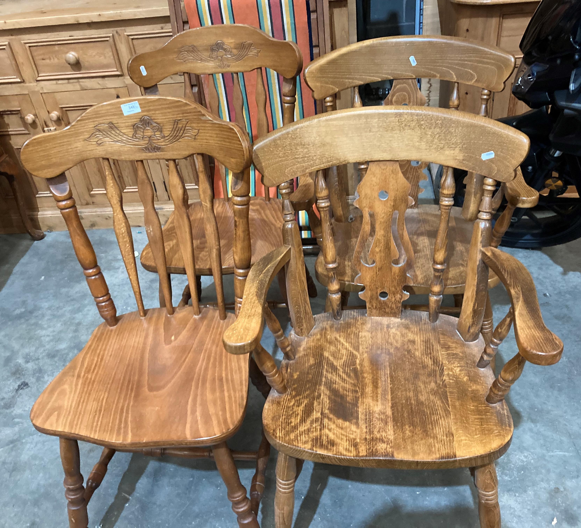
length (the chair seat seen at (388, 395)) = 0.47m
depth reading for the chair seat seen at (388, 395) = 1.37m
